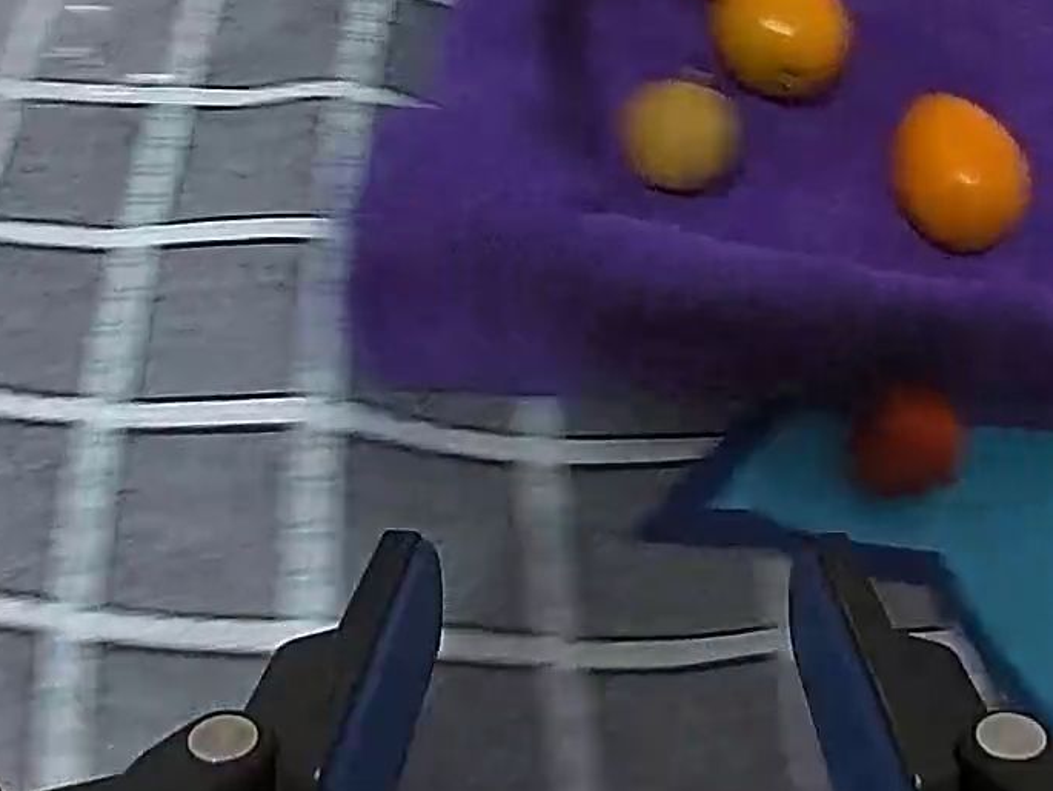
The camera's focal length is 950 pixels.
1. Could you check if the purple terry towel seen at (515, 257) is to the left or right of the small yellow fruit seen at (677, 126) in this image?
left
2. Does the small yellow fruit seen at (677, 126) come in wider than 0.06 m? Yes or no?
No.
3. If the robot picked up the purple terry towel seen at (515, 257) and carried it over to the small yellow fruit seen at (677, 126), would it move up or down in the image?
up
